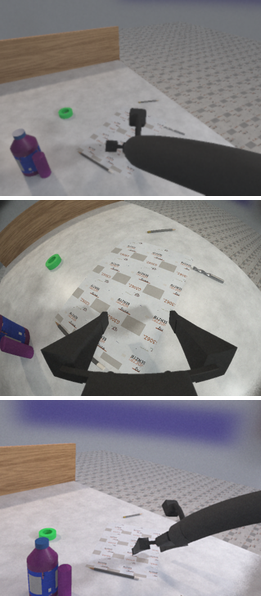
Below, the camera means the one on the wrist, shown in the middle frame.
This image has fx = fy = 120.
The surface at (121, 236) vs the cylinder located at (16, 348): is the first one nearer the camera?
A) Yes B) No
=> B
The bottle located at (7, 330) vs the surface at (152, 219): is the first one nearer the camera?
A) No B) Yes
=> B
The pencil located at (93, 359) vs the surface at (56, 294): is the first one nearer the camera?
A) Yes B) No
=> A
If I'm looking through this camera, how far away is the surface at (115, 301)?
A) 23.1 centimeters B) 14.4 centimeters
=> A
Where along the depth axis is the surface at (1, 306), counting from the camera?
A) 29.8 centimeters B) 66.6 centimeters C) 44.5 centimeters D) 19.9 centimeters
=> A
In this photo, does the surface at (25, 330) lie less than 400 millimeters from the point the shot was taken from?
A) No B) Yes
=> B
